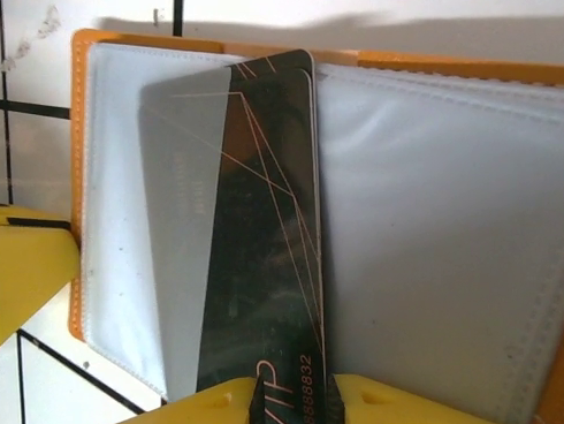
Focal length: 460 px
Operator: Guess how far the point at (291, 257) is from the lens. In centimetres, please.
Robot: 8.8 cm
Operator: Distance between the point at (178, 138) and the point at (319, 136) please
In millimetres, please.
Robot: 38 mm
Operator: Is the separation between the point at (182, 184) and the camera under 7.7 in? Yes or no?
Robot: yes
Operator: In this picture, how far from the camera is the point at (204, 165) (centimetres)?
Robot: 10.1 cm
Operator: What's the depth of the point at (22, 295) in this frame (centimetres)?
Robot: 13.4 cm
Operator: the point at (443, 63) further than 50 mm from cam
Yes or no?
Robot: yes
